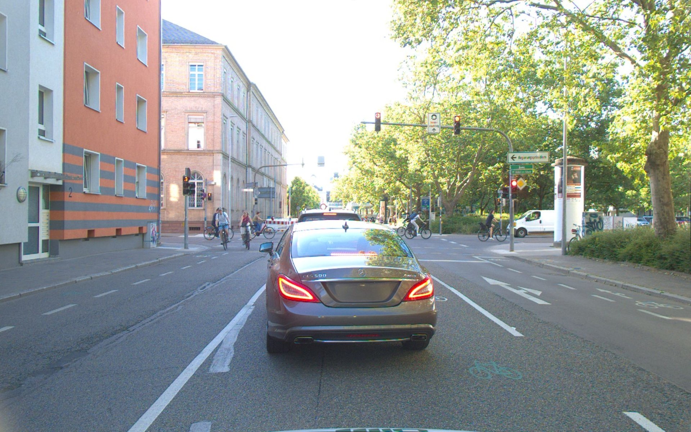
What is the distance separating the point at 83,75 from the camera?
19036 millimetres

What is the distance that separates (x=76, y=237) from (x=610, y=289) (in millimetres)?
15641

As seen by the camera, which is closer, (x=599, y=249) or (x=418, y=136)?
(x=599, y=249)

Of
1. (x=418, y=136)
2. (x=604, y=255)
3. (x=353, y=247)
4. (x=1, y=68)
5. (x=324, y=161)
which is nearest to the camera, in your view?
(x=353, y=247)

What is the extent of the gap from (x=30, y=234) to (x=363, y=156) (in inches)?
2259

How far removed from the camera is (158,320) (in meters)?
8.64

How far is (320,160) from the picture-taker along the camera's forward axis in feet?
158

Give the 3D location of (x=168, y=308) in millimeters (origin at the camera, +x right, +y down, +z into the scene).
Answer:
(-3050, 1535, 9722)

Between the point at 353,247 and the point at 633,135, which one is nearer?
the point at 353,247

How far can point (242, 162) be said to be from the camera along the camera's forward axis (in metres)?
52.9

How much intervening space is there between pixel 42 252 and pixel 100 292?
6.84 meters

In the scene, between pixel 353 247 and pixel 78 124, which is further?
pixel 78 124

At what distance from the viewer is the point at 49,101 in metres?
17.2

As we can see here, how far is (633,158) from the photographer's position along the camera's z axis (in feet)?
65.6

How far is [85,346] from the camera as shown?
7.05 metres

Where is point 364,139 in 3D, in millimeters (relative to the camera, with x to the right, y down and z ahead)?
(1600, -8573, 71720)

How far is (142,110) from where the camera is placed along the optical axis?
25429mm

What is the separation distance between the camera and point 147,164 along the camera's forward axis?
25.5 meters

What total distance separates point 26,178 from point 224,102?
1193 inches

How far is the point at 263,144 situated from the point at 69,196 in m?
48.9

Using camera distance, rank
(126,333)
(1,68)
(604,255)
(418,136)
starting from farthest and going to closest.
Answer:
(418,136)
(604,255)
(1,68)
(126,333)

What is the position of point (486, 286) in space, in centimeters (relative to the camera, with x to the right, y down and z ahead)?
(303, 158, 1301)

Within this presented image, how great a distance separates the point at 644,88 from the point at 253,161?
156ft
